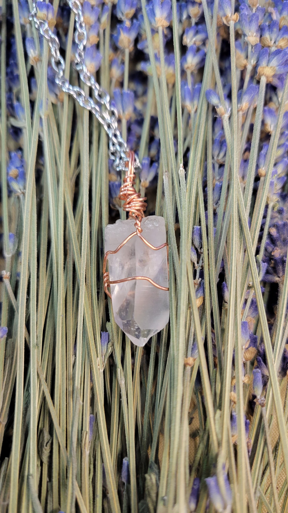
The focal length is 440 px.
### What size is the twisted wire coil @ [132, 194] along its longest edge? Round it. Spell it out.
two centimetres

### What is the real-world size of the pendant @ [137, 267] at its longest? Round it. Spell it out.
four centimetres

### i wonder if the pendant @ [137, 267] is wider than 3 centimetres
Reply YES or NO.
NO

### I'm curious how long the copper wire wrap @ [135, 215] is. Round it. Spell it out.
three centimetres

